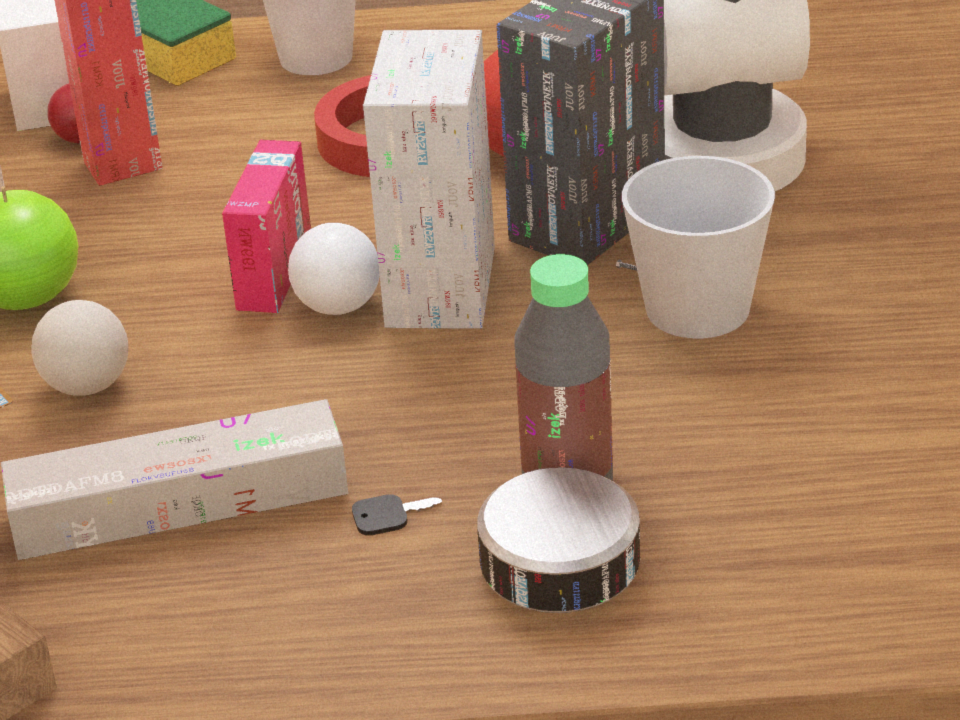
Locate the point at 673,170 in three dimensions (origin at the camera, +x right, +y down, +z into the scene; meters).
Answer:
(0.118, -0.116, 1.366)

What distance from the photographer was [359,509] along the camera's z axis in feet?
4.044

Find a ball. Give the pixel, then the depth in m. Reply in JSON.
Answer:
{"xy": [334, 268], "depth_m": 1.357}

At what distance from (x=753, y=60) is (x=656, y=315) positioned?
0.628 ft

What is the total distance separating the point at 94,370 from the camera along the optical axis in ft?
4.293

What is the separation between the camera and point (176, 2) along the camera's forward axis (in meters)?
1.675

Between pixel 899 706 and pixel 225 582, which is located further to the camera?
pixel 225 582

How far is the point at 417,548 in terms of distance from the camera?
1.208 meters

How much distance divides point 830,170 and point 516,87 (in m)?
0.250

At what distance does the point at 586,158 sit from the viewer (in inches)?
54.31

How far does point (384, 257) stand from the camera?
4.424 ft

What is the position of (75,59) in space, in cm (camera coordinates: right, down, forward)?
(-26.8, -19.9, 148.3)

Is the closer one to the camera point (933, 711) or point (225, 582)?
point (933, 711)

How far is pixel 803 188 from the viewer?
1.485 m

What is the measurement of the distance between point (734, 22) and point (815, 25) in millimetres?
275

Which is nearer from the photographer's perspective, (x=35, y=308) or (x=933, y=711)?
(x=933, y=711)

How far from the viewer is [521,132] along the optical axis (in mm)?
1394

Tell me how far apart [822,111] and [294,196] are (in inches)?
15.45
